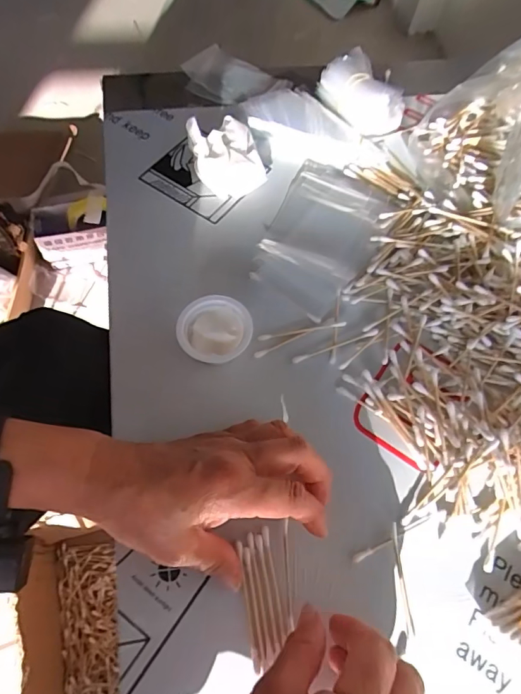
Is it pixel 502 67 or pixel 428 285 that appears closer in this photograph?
pixel 428 285

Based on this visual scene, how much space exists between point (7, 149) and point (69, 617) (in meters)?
0.965

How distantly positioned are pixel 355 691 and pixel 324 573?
0.277 feet

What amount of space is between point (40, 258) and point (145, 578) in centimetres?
76.5

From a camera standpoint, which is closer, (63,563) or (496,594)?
(496,594)

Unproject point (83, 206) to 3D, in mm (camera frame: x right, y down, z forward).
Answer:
(-335, -266, 839)

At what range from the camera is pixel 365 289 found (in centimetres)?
37.5

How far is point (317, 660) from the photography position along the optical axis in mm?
233

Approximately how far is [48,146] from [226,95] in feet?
2.406

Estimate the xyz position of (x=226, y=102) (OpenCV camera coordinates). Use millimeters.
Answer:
(-36, -259, 471)

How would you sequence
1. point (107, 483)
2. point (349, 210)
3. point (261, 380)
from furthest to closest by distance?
1. point (349, 210)
2. point (261, 380)
3. point (107, 483)

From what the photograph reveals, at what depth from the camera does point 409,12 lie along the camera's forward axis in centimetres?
129.7

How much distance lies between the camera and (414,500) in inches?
12.06

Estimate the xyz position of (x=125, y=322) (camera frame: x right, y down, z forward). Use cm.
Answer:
(-11.1, -2.1, 36.5)

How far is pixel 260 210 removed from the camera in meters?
0.408

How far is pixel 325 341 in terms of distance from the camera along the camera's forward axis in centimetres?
35.5

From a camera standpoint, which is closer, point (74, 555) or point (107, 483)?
point (107, 483)

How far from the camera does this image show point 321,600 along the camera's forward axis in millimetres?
279

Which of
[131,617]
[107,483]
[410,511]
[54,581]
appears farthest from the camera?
[54,581]

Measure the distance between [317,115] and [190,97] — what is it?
142 millimetres

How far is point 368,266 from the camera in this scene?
37.6cm

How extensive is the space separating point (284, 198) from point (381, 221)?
9.2 centimetres

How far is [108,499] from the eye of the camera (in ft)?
0.793
